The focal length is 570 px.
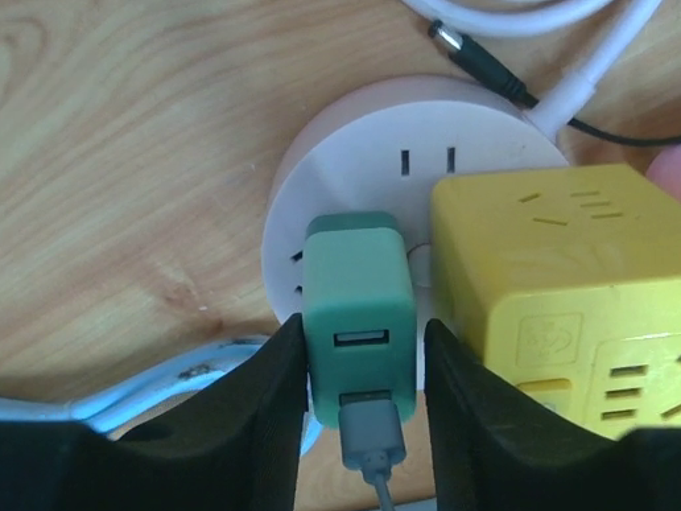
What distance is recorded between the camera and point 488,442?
0.219 feet

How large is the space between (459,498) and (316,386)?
58 mm

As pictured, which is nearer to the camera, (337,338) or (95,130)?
(337,338)

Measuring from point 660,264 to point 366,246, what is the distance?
0.066 metres

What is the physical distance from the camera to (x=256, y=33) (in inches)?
6.55

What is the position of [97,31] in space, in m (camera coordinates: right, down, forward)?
(-0.070, -0.064, 0.166)

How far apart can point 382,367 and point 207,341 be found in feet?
0.355

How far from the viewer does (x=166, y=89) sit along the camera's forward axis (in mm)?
174

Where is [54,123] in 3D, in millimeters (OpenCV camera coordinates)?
(-88, -41, 179)

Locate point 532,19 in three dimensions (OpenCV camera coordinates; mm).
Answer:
(55, -67, 158)

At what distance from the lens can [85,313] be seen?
0.703 ft

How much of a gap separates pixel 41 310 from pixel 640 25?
8.66 inches

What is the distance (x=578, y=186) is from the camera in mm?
143

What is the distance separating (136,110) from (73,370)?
111mm

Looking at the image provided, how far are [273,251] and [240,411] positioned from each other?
0.295ft

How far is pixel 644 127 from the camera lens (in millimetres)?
182

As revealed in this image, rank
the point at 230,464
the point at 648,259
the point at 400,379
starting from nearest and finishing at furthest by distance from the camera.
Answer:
the point at 230,464 < the point at 648,259 < the point at 400,379

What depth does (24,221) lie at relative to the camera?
7.69 inches

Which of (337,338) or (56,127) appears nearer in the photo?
(337,338)

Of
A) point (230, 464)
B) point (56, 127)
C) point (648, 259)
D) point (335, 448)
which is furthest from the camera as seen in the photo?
point (335, 448)

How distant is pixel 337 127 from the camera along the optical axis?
0.155 m

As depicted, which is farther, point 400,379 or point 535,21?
point 535,21

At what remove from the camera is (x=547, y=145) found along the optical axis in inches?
6.13
